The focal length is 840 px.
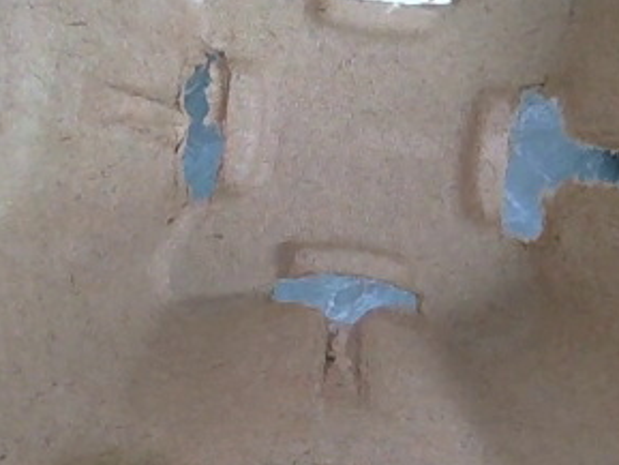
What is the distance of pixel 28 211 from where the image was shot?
3.66 inches

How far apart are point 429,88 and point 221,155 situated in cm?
3.0

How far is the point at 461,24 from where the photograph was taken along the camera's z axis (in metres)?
0.114

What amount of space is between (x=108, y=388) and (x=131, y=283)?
16mm

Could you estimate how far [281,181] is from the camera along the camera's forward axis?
0.120m

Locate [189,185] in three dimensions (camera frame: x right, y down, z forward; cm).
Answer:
(-1.7, -0.7, 11.9)

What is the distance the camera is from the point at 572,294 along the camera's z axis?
0.108 meters

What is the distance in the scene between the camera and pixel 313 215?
0.394 feet

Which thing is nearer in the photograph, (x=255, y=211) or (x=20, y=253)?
(x=20, y=253)

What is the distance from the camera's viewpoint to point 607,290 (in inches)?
4.03

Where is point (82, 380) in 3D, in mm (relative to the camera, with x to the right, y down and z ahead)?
(-26, 17, 95)

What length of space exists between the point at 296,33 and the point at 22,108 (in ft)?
0.140

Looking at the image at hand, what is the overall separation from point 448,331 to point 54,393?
5.2 centimetres

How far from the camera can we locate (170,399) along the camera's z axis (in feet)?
0.321

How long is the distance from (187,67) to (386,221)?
0.113 feet

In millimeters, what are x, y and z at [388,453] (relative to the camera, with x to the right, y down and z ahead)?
(9, 24, 92)

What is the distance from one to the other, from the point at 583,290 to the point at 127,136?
2.40 inches

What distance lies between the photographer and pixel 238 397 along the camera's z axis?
0.323 feet

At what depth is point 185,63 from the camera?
11.3 centimetres

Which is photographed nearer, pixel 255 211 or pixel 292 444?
pixel 292 444
